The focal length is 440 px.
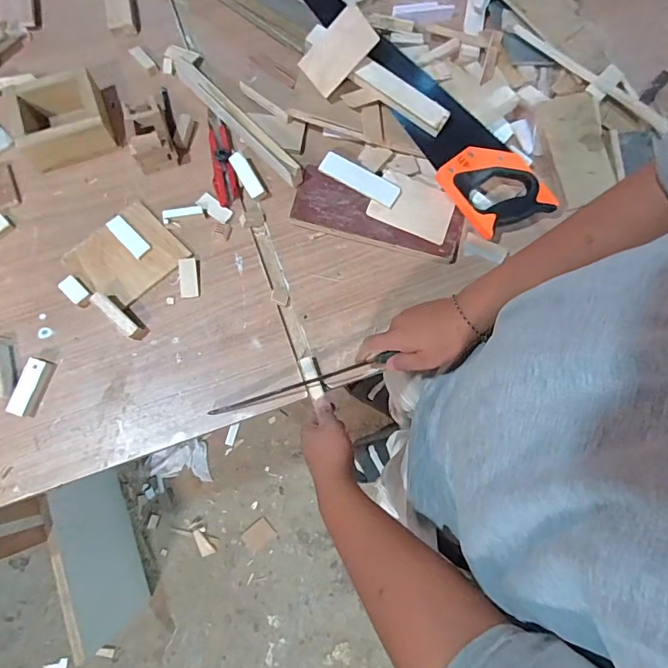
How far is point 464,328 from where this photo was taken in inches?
18.23

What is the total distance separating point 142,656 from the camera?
3.737ft

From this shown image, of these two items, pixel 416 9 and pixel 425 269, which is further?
pixel 416 9

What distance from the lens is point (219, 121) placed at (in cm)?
67.8

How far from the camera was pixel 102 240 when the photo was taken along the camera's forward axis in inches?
24.41

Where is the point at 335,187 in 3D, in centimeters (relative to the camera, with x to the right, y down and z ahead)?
(0.2, -21.4, 64.0)

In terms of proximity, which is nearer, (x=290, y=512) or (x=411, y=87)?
(x=411, y=87)

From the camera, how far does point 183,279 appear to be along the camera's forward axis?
0.613 meters

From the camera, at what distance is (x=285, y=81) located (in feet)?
2.232

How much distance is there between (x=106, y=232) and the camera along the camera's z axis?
0.621 m

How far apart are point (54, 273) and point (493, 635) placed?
0.661 meters

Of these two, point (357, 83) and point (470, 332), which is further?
point (357, 83)

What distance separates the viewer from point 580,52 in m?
0.721

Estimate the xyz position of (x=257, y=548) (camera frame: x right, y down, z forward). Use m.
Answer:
(-0.217, 0.603, 1.219)

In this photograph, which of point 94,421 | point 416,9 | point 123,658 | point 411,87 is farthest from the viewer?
point 123,658

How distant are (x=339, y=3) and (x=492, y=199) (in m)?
0.366

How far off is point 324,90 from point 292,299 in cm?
31.0

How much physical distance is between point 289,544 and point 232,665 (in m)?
0.332

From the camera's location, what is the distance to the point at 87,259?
61.3 centimetres

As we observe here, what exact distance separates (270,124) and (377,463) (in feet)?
2.962

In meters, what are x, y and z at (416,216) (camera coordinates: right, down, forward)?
(0.119, -0.169, 0.633)

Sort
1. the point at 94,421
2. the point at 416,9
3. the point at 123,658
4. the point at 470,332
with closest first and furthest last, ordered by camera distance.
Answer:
the point at 470,332 < the point at 94,421 < the point at 416,9 < the point at 123,658

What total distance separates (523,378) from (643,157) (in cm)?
59.2
